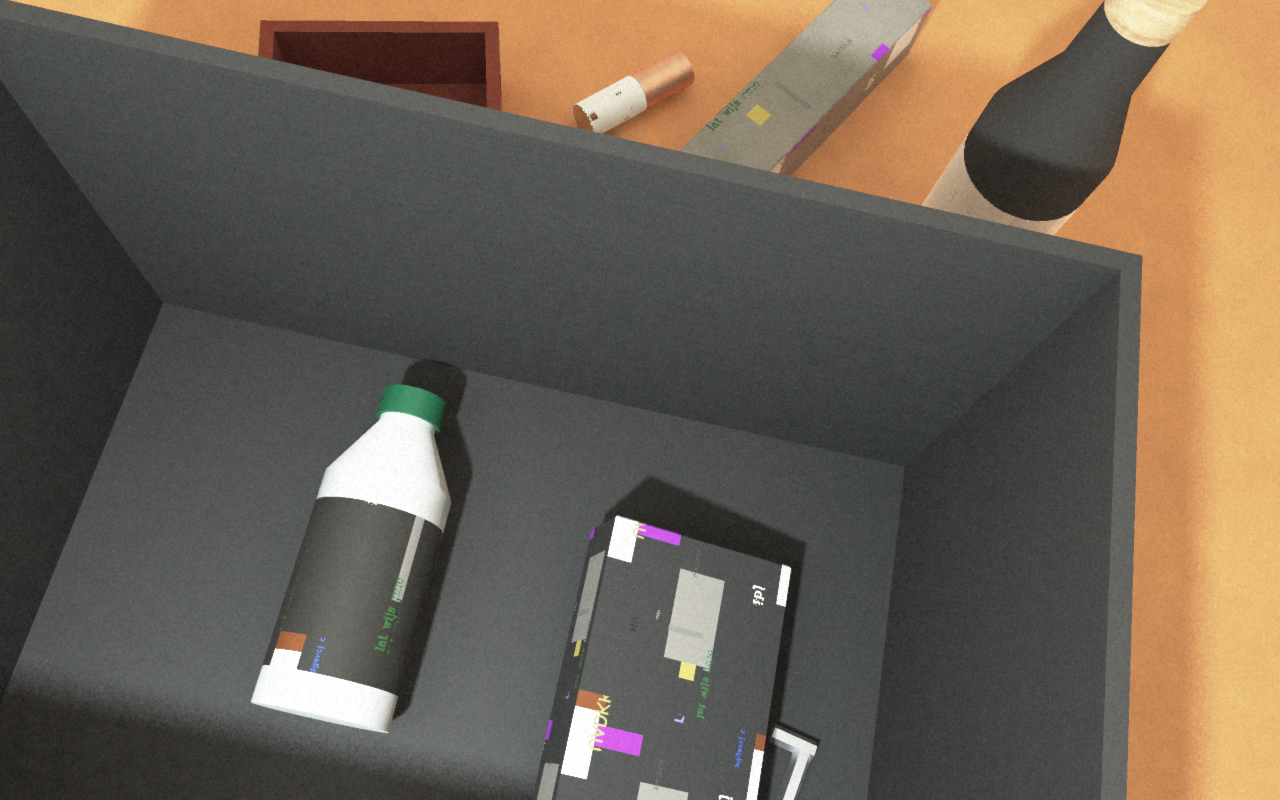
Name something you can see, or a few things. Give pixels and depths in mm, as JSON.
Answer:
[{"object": "bottle", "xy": [362, 572], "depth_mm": 449}]

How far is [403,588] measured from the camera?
45.8 centimetres

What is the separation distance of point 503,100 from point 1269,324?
45.0cm

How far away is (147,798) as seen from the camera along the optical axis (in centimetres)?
46.4

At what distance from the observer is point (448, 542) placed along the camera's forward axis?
515 millimetres

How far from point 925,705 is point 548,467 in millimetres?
208

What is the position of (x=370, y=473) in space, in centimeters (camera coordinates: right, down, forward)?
(-11.6, 3.2, 46.4)

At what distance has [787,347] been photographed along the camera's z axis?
1.476 ft

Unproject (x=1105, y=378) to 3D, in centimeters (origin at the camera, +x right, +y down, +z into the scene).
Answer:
(14.8, -0.7, 34.2)

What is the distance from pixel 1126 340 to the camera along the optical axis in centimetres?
34.0

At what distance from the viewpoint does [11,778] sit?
0.461 meters

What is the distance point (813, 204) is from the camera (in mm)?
349

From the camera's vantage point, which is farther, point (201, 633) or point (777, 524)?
point (777, 524)

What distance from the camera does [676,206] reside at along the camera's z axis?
367 millimetres

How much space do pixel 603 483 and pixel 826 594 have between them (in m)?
0.121

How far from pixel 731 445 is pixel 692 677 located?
13.0 centimetres

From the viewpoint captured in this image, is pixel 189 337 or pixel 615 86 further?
pixel 615 86

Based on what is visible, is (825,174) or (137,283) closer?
(137,283)
